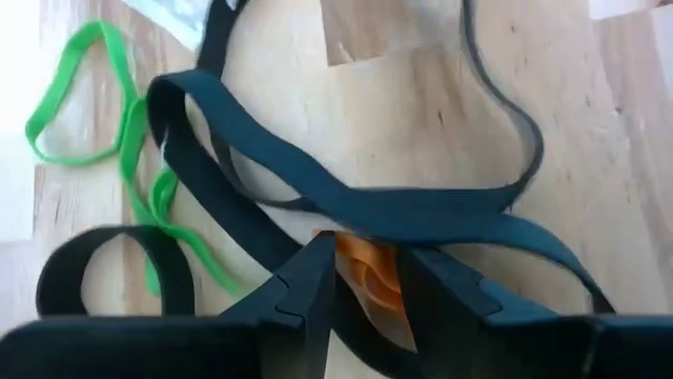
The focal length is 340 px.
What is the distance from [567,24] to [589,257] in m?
0.074

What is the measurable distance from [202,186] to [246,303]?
0.226 ft

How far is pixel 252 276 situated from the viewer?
0.384ft

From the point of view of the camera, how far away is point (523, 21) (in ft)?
0.365

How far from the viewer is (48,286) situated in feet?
0.408

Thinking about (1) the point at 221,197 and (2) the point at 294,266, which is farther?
(1) the point at 221,197

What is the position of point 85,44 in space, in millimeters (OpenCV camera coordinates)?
(-111, -65, 148)

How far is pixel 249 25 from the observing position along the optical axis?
0.132 m

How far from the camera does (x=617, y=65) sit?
0.104 metres

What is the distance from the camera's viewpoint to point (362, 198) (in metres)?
0.110

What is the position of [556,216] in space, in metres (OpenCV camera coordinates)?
(0.065, 0.007, 0.101)

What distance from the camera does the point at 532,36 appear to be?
0.361 ft

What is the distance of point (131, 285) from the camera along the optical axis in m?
0.127

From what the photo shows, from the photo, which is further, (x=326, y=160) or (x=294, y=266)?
(x=326, y=160)

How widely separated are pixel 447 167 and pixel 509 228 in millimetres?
26

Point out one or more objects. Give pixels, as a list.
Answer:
- loose orange rubber band [370, 273]

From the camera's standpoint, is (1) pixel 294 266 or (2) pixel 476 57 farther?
(2) pixel 476 57

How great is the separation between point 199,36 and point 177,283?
0.096m
